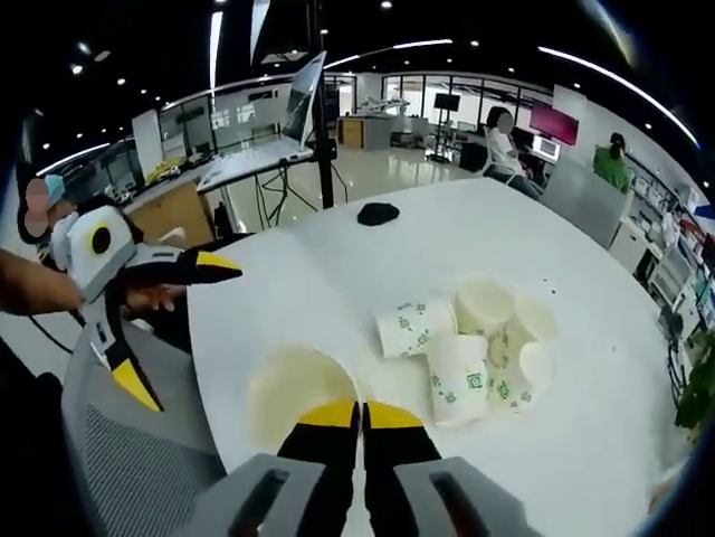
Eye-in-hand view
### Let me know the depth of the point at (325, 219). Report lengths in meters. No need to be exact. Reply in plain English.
About 0.53 m.

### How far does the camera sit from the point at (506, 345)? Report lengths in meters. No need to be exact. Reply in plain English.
0.23 m, roughly.

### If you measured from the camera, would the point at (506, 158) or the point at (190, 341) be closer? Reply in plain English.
The point at (190, 341) is nearer.

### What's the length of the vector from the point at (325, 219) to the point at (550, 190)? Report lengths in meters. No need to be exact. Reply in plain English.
That's roughly 1.14 m.

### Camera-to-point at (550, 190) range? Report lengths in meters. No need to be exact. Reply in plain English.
Its depth is about 0.82 m.

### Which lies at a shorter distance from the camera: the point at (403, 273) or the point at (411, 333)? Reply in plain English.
Should be the point at (411, 333).

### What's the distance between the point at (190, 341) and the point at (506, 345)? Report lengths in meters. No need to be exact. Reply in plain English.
Close to 0.44 m.

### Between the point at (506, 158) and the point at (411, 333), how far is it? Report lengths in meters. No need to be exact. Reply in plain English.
roughly 2.19 m

